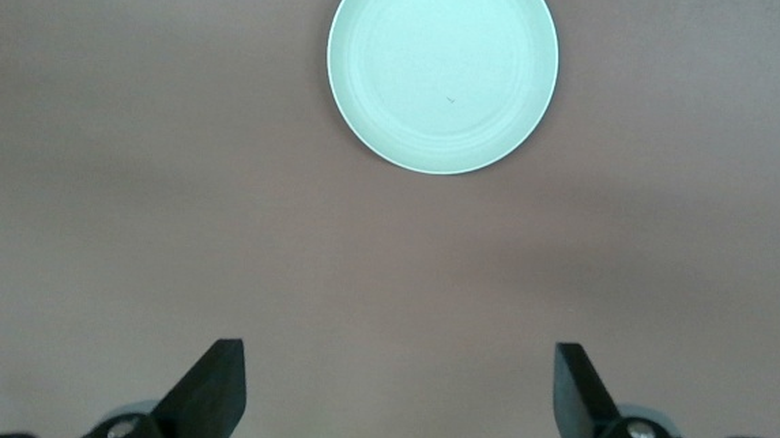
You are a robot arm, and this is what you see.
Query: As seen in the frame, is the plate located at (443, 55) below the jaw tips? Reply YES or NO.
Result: NO.
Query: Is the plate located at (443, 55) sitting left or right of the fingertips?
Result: Right, I think.
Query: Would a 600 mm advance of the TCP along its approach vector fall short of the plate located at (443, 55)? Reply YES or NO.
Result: NO
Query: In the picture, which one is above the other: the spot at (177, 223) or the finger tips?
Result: The spot at (177, 223) appears above the finger tips in the picture.
